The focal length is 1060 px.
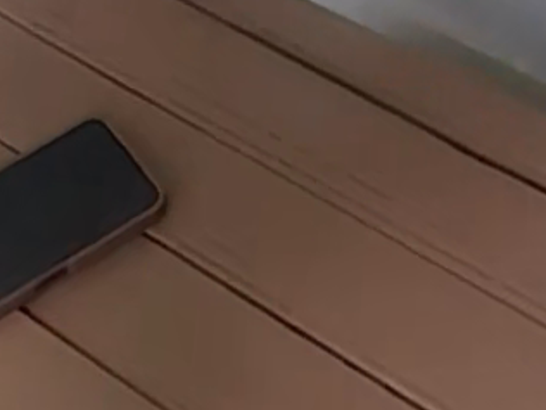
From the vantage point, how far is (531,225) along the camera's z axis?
599 mm

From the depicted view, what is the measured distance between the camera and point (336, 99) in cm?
64.0

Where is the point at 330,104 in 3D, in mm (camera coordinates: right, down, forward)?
(35, -61, 638)

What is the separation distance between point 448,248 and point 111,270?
0.614 ft

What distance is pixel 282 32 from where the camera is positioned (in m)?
0.667

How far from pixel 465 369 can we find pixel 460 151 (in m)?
0.133

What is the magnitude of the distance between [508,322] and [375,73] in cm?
17.1

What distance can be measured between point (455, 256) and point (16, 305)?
9.50 inches

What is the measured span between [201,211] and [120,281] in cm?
6.1

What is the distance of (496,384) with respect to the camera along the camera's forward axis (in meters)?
0.552

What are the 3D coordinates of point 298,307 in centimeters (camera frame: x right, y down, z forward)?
(1.3, 5.5, 58.1)

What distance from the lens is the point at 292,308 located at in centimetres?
58.1

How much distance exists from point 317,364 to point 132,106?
7.88 inches

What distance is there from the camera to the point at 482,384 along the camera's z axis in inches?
21.74

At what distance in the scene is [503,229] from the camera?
598mm

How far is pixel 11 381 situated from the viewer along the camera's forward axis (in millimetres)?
564

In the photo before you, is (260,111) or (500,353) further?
(260,111)

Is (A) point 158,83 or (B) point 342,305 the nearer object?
(B) point 342,305

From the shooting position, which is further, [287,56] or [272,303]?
[287,56]

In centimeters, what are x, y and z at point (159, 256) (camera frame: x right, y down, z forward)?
(-6.3, 2.9, 59.7)

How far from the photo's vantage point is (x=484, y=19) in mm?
1087
